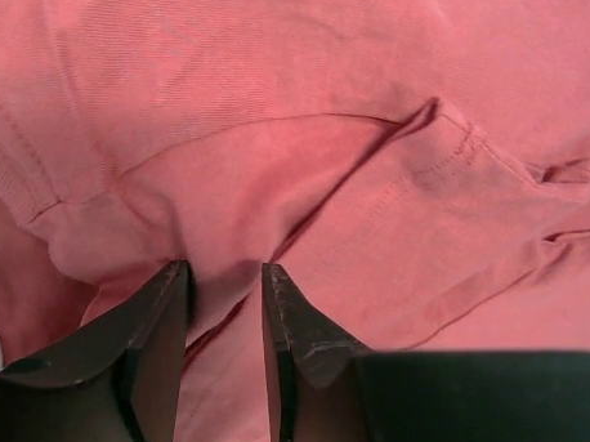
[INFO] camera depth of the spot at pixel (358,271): 17.8 centimeters
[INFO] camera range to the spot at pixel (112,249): 14.8 centimeters
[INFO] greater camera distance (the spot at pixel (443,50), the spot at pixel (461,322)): the spot at pixel (461,322)
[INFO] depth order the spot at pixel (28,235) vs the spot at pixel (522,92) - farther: the spot at pixel (522,92)
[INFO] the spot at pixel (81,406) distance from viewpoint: 5.3 centimeters
